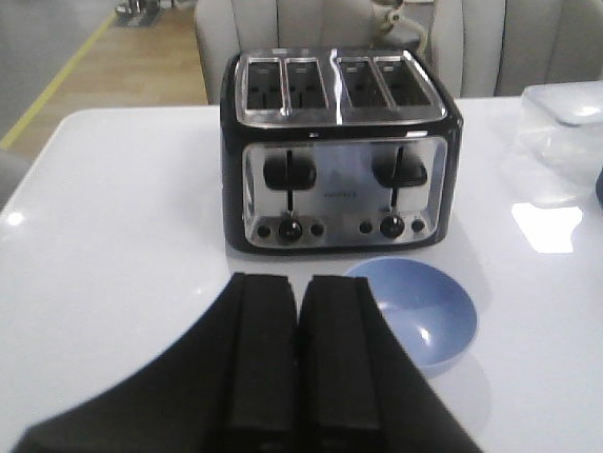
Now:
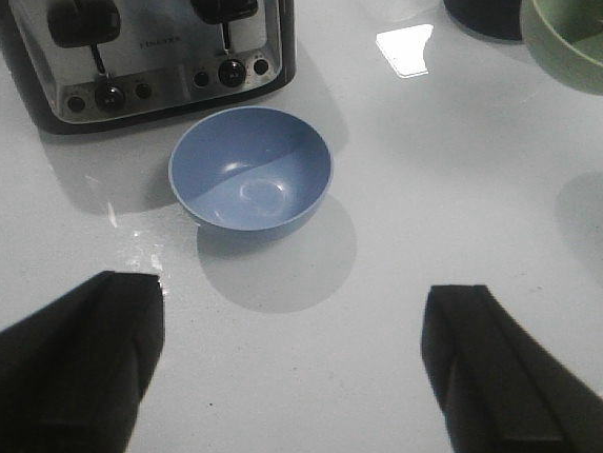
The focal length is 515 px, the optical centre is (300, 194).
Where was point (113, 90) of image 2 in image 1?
[294, 225]
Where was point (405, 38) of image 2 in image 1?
[553, 219]
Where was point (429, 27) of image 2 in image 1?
[580, 214]
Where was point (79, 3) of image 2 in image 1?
[290, 160]
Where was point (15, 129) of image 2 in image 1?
[210, 243]
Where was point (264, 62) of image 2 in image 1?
[421, 222]
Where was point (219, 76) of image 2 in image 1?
[380, 227]
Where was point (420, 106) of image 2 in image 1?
[566, 285]
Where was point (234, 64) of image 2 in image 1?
[395, 220]
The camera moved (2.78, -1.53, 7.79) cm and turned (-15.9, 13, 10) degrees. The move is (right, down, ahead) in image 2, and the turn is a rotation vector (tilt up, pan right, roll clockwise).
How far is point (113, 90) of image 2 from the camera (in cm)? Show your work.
Same point in image 1: (294, 225)
Lens distortion: small
With the camera's turn undone = (294, 225) rotated by (15.9, -13, -10) degrees = (166, 90)
Shift in x = 166 - 113 = 53 px
Pixels from centre = 166 - 300 = -134 px
Depth = (focal length * move right - pixels from centre * move ahead) / shift = (515 * 2.78 - (-134) * 7.79) / 53 = (1431.7 - (-1043.86)) / 53 = 2475.56 / 53 = 46.7 cm
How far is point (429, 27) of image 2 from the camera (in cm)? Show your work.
Same point in image 1: (580, 214)
Lens distortion: small
With the camera's turn undone = (580, 214) rotated by (15.9, -13, -10) degrees = (438, 36)
Shift in x = 438 - 429 = 9 px, too small to triangulate
Depth by eye: about 64.1 cm
